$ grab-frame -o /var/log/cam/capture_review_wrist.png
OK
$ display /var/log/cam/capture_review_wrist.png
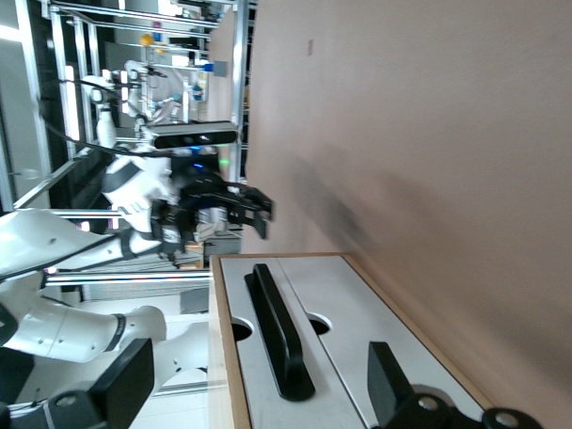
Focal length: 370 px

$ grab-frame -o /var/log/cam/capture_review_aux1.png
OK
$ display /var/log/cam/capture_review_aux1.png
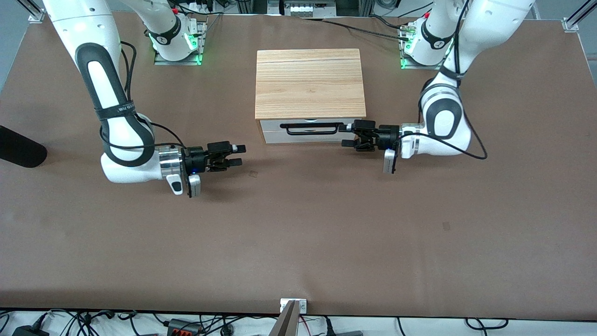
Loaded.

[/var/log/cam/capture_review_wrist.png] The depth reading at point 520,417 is 3.7 inches.
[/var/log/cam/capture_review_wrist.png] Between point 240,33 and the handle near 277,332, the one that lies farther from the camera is point 240,33.
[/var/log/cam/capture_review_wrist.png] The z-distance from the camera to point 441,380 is 11.9 inches.
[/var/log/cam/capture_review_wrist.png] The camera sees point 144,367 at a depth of 5.6 inches.
